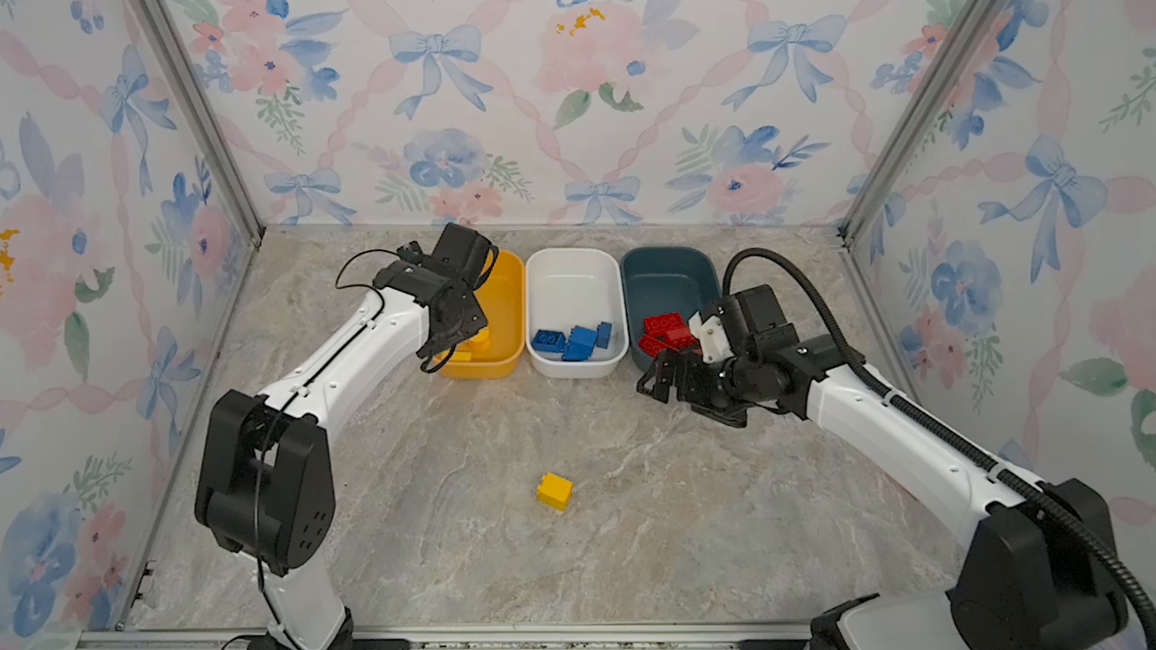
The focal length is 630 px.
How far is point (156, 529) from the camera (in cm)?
91.2
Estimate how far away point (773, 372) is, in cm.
61.8
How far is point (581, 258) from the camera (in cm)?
110.8
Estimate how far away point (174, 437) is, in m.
0.99
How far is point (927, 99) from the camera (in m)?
1.01
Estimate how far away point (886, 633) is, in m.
0.59
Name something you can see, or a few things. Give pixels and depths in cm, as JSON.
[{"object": "blue lego brick", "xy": [580, 346], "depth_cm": 102.9}, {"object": "dark teal plastic bin", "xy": [658, 280], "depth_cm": 114.6}, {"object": "white plastic bin", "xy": [567, 287], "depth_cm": 113.1}]
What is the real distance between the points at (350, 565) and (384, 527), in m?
0.06
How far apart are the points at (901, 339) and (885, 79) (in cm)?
45.3
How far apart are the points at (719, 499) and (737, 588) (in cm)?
11.8
